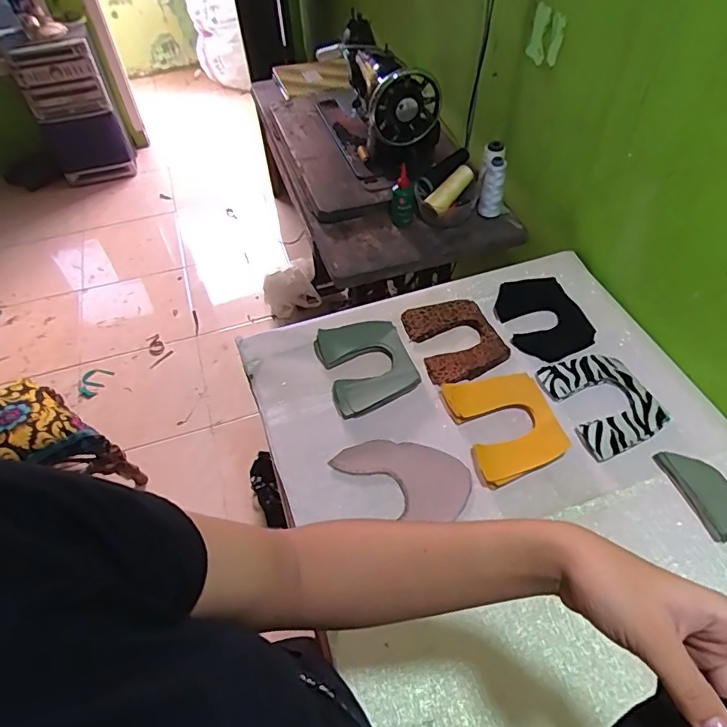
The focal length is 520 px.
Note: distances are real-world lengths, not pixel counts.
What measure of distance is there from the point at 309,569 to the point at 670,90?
0.750 meters

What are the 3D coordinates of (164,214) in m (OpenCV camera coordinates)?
(-0.966, -0.723, 2.520)

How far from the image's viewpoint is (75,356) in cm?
189.9

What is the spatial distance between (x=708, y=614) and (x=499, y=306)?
640mm

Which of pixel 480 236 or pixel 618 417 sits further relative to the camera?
pixel 480 236

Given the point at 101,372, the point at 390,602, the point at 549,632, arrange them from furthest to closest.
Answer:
1. the point at 101,372
2. the point at 549,632
3. the point at 390,602

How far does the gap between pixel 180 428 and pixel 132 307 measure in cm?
69.1

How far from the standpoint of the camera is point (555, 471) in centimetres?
66.7

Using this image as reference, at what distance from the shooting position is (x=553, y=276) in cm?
88.2

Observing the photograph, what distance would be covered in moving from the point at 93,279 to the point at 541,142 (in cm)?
190.9

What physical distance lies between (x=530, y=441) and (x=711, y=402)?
27.9 centimetres

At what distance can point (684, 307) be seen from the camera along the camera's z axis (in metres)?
0.757

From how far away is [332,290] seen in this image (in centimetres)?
189.8

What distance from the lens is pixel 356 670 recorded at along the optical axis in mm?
546

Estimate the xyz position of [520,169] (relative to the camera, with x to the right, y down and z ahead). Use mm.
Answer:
(306, -379, 1015)

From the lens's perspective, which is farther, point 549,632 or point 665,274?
point 665,274

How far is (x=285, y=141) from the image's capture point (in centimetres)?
123.7

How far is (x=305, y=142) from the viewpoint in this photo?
1167 mm

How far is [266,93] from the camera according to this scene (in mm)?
1509

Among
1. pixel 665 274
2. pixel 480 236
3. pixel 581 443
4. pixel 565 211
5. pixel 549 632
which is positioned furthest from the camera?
pixel 480 236

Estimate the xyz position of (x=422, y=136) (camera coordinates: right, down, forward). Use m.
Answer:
(0.119, -0.453, 1.037)

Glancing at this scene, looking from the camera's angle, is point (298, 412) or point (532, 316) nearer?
point (298, 412)

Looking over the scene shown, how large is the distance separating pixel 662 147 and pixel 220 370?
4.818 feet
